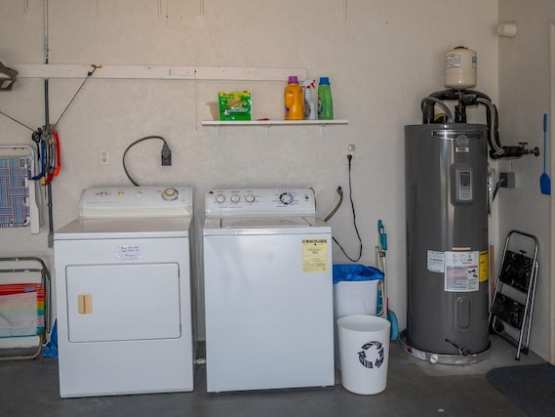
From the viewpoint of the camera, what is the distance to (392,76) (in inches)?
156

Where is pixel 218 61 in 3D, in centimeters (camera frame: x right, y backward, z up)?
(-40, -383, 99)

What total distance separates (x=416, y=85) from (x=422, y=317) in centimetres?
161

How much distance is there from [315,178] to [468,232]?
1099 mm

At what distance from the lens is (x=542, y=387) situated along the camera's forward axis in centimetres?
314

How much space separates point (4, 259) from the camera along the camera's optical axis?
3.73 metres

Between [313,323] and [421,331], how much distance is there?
86cm

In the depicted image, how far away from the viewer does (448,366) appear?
3467 mm

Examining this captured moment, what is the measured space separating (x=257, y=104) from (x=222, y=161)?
0.46 metres

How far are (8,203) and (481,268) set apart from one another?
3.06 m

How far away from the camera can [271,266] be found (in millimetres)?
3069

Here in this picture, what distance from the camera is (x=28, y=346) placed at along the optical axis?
12.5 ft

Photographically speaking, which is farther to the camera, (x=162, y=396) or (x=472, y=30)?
(x=472, y=30)

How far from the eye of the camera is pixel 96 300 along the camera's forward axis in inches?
119

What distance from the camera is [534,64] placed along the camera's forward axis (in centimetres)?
358

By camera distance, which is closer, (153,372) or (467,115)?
(153,372)

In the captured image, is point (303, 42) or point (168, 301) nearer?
point (168, 301)

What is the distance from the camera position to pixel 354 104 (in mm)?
3948

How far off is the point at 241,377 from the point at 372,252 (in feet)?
4.65

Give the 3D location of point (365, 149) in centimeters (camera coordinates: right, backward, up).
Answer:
(62, -398, 41)

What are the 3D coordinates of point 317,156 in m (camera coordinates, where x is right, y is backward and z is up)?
(0.28, -3.95, 0.36)
